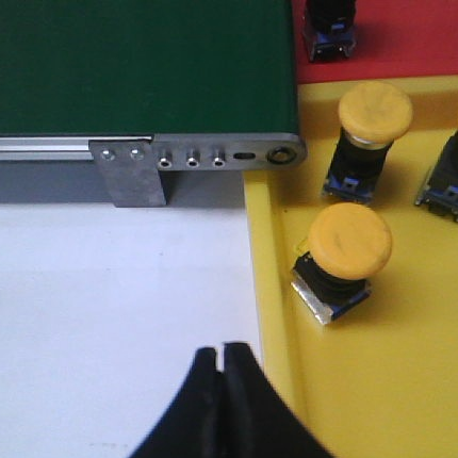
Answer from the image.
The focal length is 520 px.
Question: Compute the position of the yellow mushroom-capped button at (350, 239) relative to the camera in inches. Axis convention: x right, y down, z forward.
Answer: (2.4, -0.1, 9.3)

